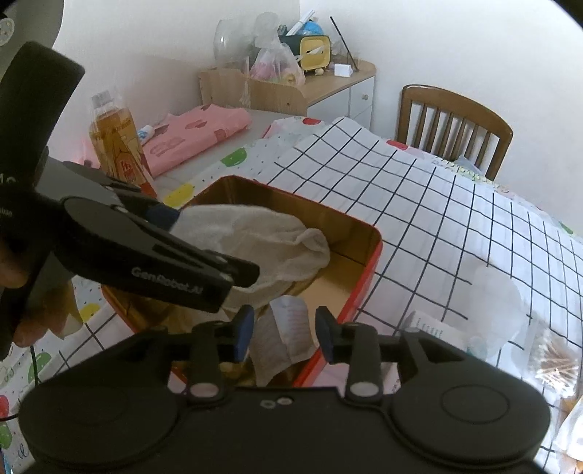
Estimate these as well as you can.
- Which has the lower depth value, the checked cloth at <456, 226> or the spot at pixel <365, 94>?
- The checked cloth at <456, 226>
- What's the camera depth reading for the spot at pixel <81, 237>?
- 8.0 cm
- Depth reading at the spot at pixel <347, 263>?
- 26.8 cm
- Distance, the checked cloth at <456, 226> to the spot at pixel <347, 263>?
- 17.2 cm
